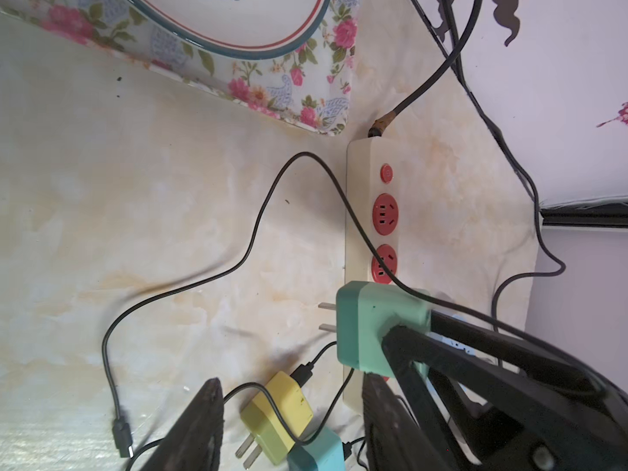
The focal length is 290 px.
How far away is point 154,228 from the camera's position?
6.86 inches

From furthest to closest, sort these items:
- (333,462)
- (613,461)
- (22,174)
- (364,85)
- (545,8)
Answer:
(545,8)
(364,85)
(333,462)
(22,174)
(613,461)

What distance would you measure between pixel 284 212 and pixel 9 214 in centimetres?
16.6

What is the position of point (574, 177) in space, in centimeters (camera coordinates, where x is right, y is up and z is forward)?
(53.6, 11.3, 65.2)

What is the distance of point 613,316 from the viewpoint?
648 mm

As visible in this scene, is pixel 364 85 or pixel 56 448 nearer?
pixel 56 448

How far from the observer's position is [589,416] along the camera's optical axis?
4.51 inches

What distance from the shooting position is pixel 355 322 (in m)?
0.156

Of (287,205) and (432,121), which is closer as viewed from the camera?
(287,205)

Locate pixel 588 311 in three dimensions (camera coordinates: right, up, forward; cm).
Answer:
(57.8, -15.1, 67.4)

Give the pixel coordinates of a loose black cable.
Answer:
(252, 235)

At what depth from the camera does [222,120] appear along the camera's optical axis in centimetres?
20.0

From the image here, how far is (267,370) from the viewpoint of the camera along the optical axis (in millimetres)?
237

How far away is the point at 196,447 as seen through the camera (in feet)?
0.225

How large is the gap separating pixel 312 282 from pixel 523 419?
170mm

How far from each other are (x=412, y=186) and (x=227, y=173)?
0.237 m

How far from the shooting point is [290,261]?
0.246 metres

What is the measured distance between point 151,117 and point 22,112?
0.060 metres
